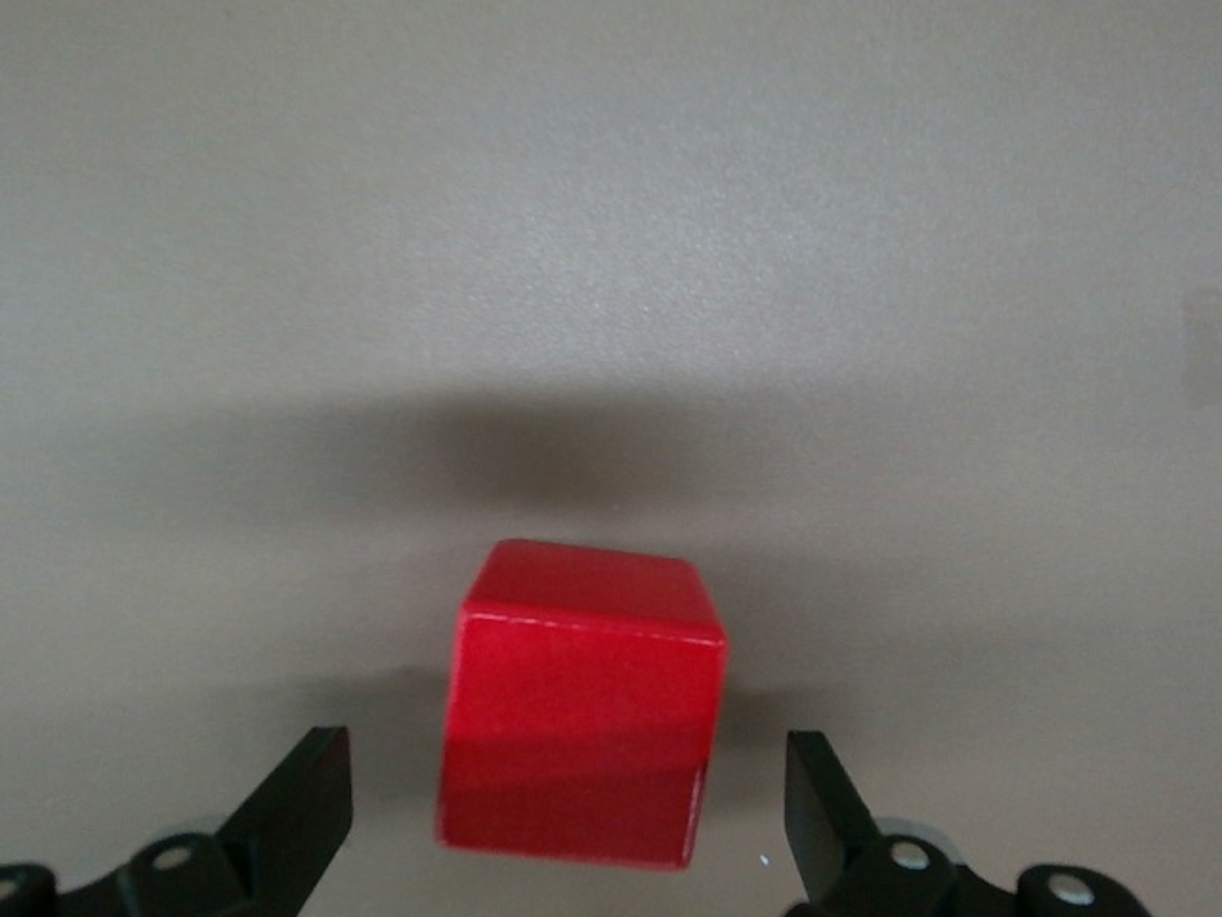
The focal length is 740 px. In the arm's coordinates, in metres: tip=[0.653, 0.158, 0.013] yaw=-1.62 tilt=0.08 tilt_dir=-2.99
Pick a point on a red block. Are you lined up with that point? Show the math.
Red block: at (583, 707)
Where the gripper would land: (570, 746)
Gap right in the image ≈ 0.004 m
Gap up in the image ≈ 0.022 m
Image right, in the arm's axes = (cos(yaw), sin(yaw)) = (cos(-1.62), sin(-1.62)) = (-0.049, -0.999)
Image up, in the arm's axes = (-sin(yaw), cos(yaw)) = (0.999, -0.049)
Move = gap right × image right + gap up × image up = 0.004 × (-0.049, -0.999) + 0.022 × (0.999, -0.049) = (0.022, -0.005) m
Goal = tip + move = (0.653, 0.158) + (0.022, -0.005) = (0.675, 0.153) m
Distance to move = √(0.022² + (-0.005)²) = 0.023 m
Lined up (within 0.02 m)? 0.023 ≥ 0.02, so no
